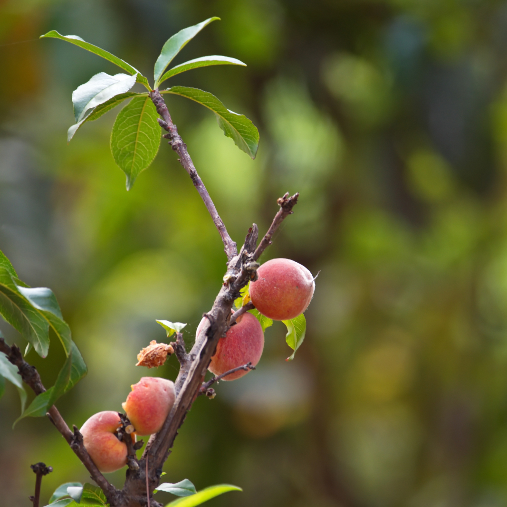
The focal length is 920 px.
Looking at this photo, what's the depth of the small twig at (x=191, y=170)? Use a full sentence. Seen from the camera, the small twig at (x=191, y=170) lies at a depth of 56.3 cm.
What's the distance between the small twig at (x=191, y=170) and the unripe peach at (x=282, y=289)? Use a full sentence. From the small twig at (x=191, y=170) to the unripe peach at (x=282, y=289) it is 9.2 cm.
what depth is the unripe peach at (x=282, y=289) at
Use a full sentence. The scene depth at the unripe peach at (x=282, y=289) is 55.2 cm.
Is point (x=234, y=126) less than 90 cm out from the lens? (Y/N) Y
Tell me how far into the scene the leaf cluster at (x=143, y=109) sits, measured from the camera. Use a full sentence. Relative to the camera, the leaf cluster at (x=143, y=109) sits at a depth of 60.7 cm.
